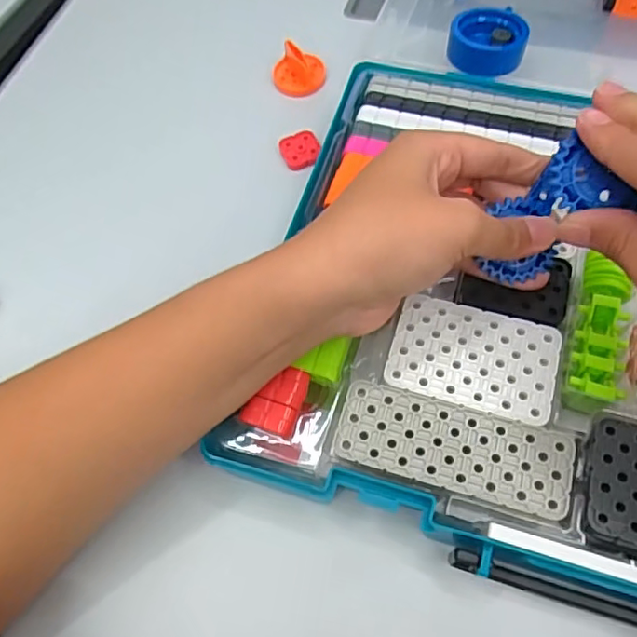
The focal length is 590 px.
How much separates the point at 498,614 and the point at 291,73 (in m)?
0.348

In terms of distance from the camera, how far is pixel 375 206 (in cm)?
22.9

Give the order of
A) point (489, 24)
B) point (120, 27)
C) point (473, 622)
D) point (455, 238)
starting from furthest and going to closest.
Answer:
point (120, 27)
point (489, 24)
point (473, 622)
point (455, 238)

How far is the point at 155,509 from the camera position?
28.7 centimetres

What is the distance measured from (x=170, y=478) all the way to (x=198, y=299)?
0.108m

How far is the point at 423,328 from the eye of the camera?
0.929 feet

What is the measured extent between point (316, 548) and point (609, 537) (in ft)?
0.419

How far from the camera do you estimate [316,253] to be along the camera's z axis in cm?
22.6

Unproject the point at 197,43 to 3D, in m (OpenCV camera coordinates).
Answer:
(-0.104, -0.237, 0.503)

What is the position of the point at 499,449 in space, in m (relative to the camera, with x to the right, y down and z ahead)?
(0.079, 0.057, 0.255)

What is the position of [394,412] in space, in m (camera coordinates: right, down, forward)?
(0.034, 0.042, 0.266)

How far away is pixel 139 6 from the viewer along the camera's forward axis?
46.6cm

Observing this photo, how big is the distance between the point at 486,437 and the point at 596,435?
0.155 ft

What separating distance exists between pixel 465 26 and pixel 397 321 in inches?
8.32

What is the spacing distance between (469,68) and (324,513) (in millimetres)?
289

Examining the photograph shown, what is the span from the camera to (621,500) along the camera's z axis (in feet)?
0.794

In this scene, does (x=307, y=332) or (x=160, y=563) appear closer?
(x=307, y=332)

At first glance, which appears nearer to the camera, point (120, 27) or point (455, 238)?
point (455, 238)

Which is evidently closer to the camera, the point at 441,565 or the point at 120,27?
the point at 441,565

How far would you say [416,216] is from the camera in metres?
0.227

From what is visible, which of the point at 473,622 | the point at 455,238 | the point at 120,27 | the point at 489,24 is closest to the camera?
the point at 455,238

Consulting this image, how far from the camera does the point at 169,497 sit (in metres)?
0.288

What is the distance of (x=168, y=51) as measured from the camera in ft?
1.626
